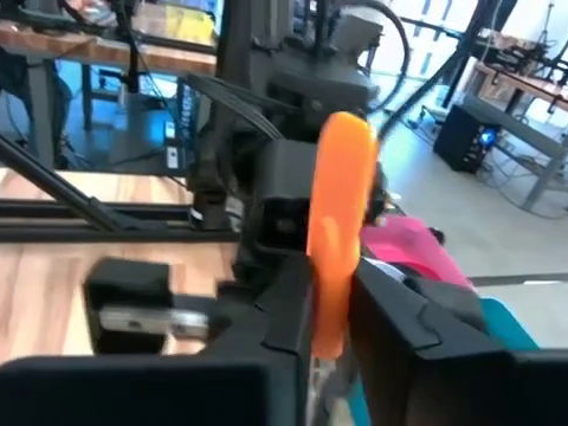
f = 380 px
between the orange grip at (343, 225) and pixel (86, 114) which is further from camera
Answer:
pixel (86, 114)
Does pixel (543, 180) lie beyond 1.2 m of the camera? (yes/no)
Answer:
yes
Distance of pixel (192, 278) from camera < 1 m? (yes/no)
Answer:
yes
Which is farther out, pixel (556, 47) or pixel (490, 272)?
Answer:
pixel (556, 47)
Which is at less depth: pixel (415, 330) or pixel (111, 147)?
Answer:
pixel (415, 330)
